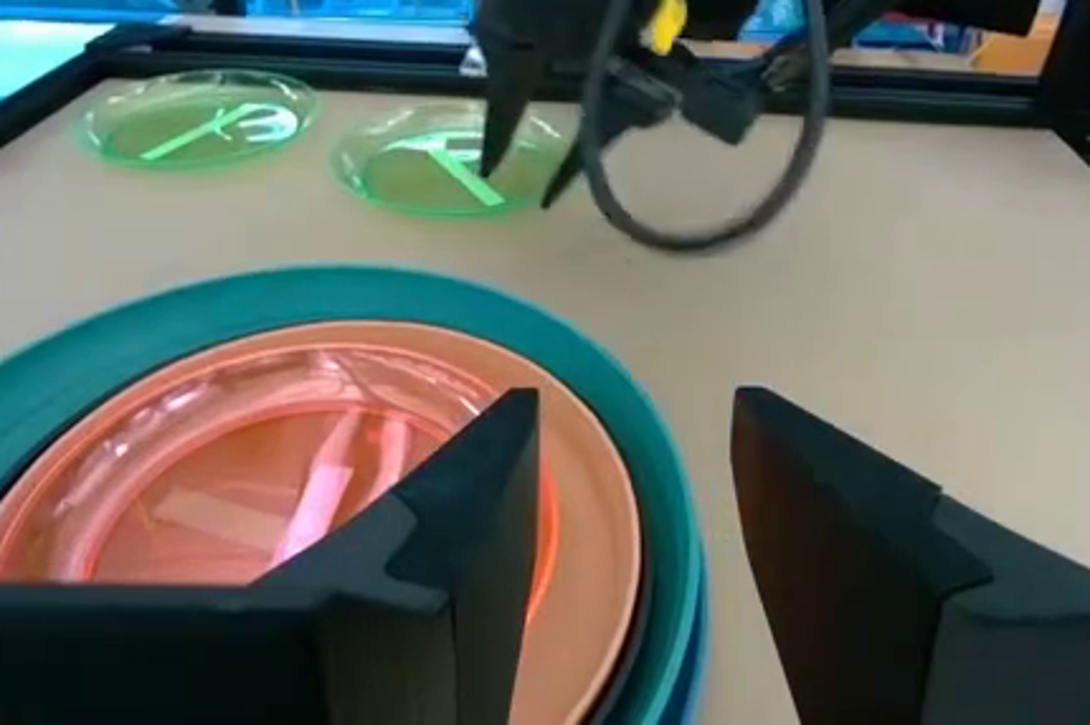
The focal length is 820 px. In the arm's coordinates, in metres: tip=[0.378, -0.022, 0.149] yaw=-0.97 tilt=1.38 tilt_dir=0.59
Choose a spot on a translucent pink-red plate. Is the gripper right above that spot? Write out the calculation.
Translucent pink-red plate: at (310, 485)
Where the gripper would land: below the picture
Gap right in the picture ≈ -0.085 m
Gap up in the picture ≈ 0.111 m
Picture right, in the arm's axes = (cos(yaw), sin(yaw)) = (cos(-0.97), sin(-0.97)) = (0.565, -0.825)
Picture up, in the arm's axes = (-sin(yaw), cos(yaw)) = (0.825, 0.565)
Move = gap right · picture right + gap up · picture up = -0.085 · (0.565, -0.825) + 0.111 · (0.825, 0.565) = (0.044, 0.133) m
New position = tip + move = (0.378, -0.022) + (0.044, 0.133) = (0.422, 0.111) m
Length of the move = √(0.044² + 0.133²) = 0.140 m
Lined up (within 0.02 m)? 0.140 ≥ 0.02, so no
